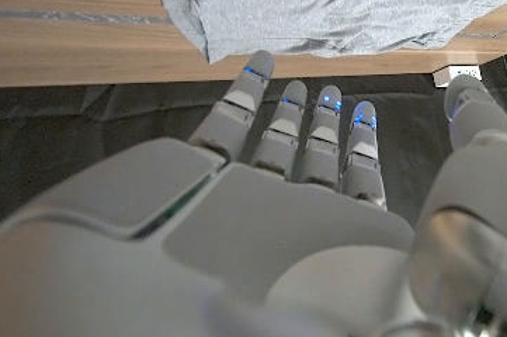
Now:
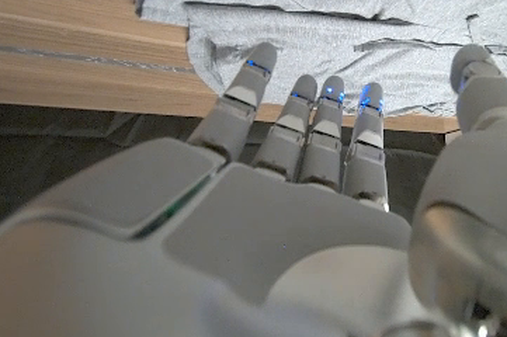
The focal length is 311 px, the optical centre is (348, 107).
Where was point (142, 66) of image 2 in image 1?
[111, 19]
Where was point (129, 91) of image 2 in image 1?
[101, 56]
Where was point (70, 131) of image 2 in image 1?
[41, 115]
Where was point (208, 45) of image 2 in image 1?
out of view
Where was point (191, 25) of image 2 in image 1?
out of view
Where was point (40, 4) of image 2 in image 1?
out of view
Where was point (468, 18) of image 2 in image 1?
out of view
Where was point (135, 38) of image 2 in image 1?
out of view
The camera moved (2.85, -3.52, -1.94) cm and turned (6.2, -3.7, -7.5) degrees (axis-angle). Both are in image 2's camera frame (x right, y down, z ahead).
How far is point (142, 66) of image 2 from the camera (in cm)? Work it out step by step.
Match in image 1: (111, 19)
Lens distortion: small, but non-square pixels can throw off triangulation
Estimated depth ≈ 38.2 cm
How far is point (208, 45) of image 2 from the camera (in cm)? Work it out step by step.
Match in image 1: out of view, so can't triangulate
Estimated depth ≈ 32.8 cm
